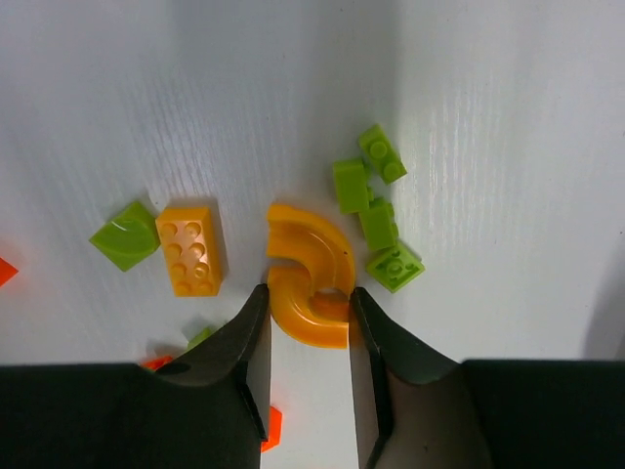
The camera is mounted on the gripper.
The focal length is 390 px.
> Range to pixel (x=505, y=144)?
12.1 centimetres
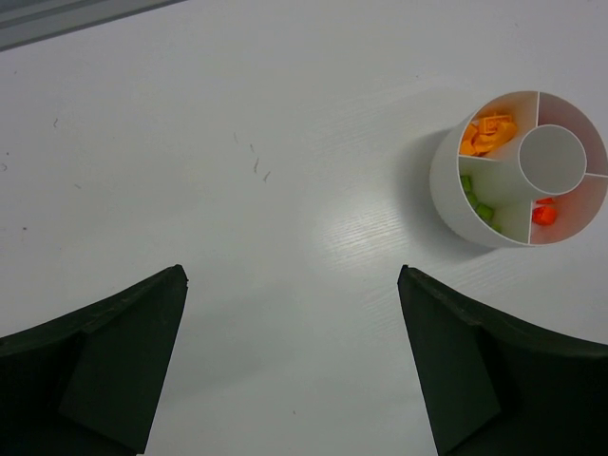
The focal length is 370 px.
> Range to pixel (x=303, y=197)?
42.0 centimetres
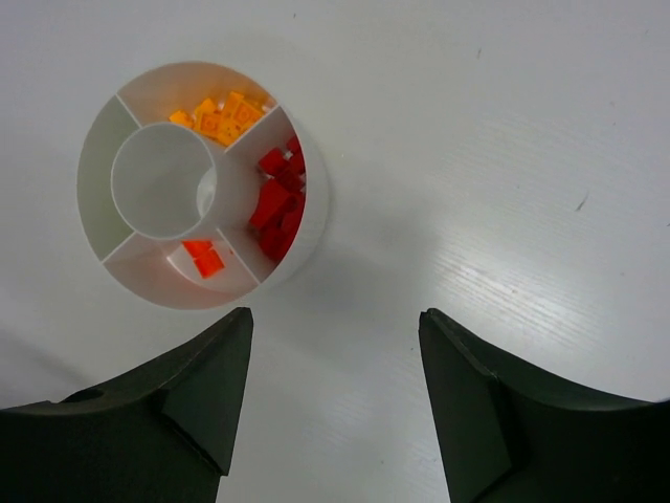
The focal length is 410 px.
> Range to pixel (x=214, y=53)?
33.1 centimetres
